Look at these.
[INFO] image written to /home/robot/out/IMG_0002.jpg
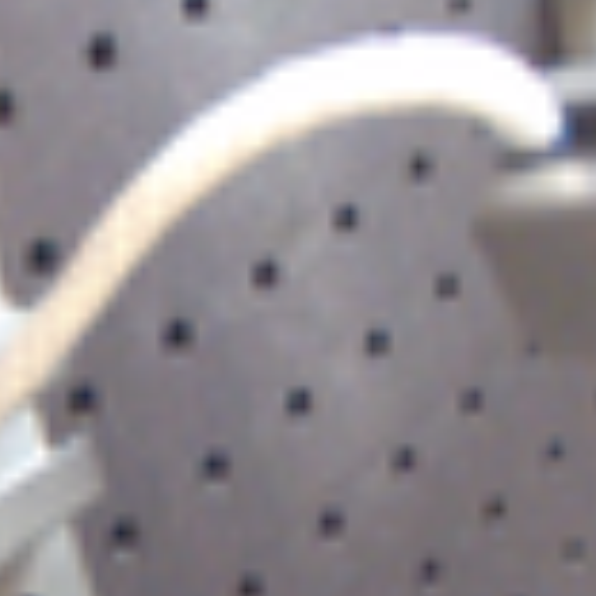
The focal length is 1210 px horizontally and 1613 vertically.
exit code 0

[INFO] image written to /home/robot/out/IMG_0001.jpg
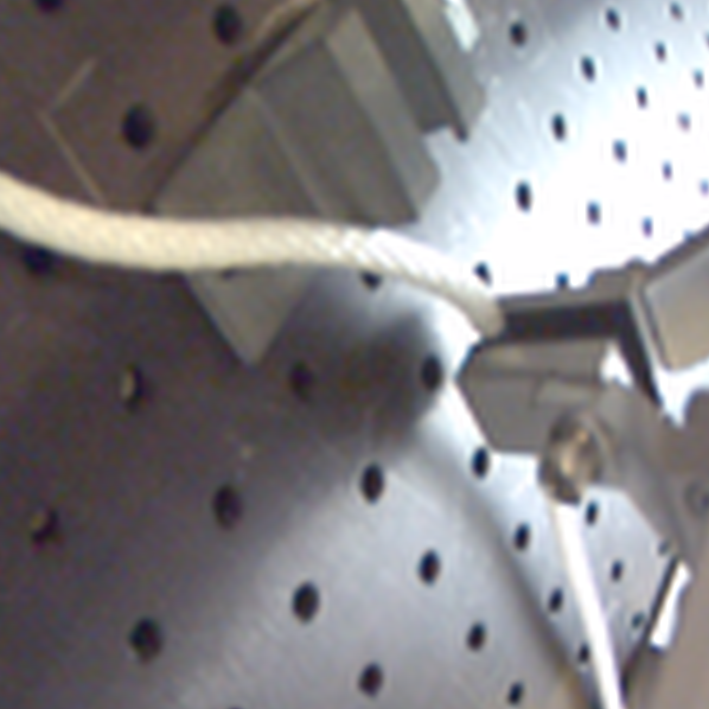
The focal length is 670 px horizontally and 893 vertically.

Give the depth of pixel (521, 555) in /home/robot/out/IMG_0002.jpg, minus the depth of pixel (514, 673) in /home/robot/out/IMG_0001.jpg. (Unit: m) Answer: 0.149 m
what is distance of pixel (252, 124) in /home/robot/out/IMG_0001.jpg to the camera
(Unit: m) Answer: 0.122 m
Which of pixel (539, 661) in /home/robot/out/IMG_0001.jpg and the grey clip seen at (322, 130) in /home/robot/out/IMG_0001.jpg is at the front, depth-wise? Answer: The grey clip seen at (322, 130) in /home/robot/out/IMG_0001.jpg
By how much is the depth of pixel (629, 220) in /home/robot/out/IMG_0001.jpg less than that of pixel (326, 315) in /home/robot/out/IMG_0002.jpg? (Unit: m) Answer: 0.075 m
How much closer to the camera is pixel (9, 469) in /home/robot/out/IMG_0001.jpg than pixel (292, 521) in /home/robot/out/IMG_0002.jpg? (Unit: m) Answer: 0.181 m
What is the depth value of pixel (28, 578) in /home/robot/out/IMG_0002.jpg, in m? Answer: 0.240 m
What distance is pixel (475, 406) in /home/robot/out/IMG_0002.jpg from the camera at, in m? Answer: 0.317 m
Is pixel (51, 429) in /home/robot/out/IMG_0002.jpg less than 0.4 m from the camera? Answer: Yes
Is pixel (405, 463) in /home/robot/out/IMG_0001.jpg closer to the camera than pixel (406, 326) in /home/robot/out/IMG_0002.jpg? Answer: Yes
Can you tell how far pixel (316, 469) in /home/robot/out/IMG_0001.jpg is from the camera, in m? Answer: 0.136 m
